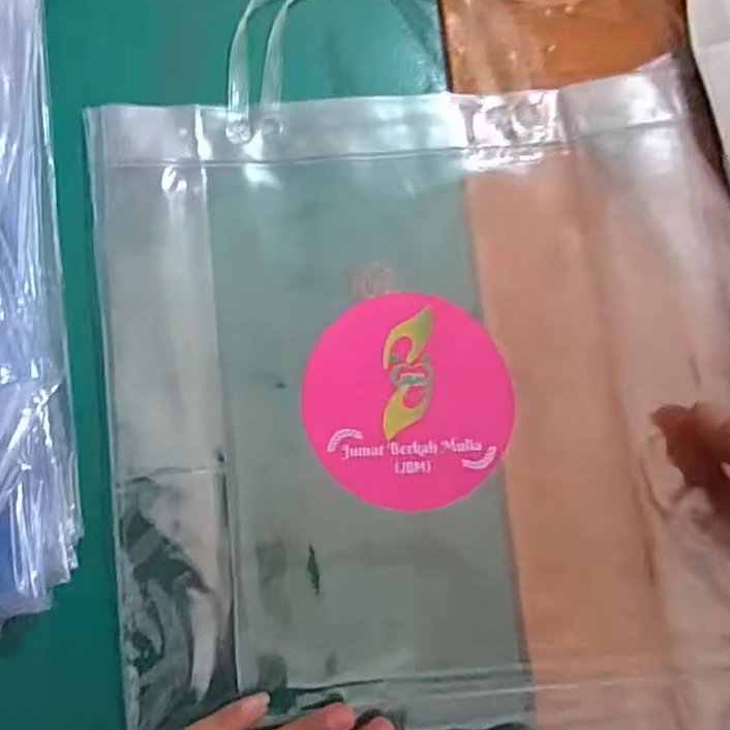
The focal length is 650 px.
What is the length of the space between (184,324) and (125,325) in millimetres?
26

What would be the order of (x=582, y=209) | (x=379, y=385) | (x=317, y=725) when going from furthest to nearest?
(x=582, y=209)
(x=379, y=385)
(x=317, y=725)

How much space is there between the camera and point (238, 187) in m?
0.298

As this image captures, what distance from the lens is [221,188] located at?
0.296 metres

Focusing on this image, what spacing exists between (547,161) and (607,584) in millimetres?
199

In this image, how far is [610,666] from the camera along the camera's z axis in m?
0.304

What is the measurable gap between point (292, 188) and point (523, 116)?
12.1 cm

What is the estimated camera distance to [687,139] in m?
0.346

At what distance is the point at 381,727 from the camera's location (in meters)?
0.273

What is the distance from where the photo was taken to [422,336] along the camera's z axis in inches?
12.17

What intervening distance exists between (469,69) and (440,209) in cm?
7.6

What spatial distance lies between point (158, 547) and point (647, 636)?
21.7 cm

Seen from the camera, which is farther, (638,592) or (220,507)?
(638,592)

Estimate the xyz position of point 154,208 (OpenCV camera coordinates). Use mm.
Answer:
(-97, -71, 283)

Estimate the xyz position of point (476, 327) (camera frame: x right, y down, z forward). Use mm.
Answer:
(48, -17, 319)

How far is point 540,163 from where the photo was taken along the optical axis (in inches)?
13.21

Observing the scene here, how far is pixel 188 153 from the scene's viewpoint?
293 mm

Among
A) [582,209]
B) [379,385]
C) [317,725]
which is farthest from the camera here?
[582,209]

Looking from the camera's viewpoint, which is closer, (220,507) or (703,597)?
(220,507)

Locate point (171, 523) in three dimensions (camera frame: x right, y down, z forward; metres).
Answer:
(-0.086, 0.069, 0.269)

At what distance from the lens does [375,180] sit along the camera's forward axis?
0.315m

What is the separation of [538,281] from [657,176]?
0.074 m
